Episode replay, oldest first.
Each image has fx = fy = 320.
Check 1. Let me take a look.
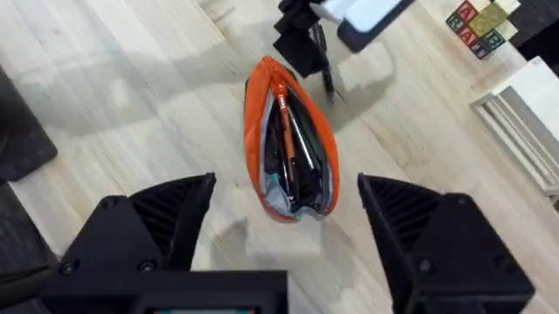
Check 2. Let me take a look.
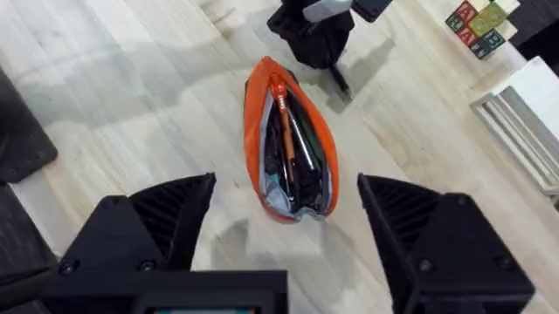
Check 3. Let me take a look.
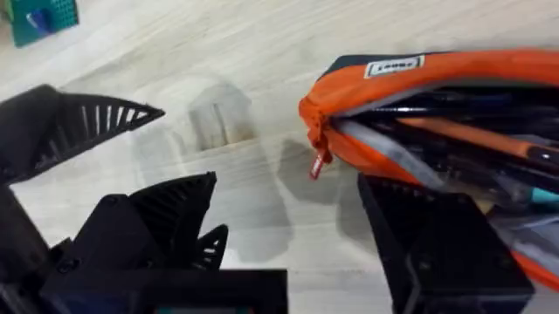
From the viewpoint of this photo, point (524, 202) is 19.9 centimeters away.
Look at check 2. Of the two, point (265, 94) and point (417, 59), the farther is point (417, 59).
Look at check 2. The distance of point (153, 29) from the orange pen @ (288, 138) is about 27.8 centimeters.
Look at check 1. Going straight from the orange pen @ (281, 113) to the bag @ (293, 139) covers 4.5 centimeters.
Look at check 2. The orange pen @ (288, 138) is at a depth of 43.2 centimeters.
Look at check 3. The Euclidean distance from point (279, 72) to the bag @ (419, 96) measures 13.6 centimeters.
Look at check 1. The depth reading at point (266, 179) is 40.7 centimeters.
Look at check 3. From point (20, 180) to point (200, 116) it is 18.4 centimeters.
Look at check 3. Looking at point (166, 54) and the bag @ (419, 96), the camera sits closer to the bag @ (419, 96).
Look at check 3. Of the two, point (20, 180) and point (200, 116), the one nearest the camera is point (20, 180).
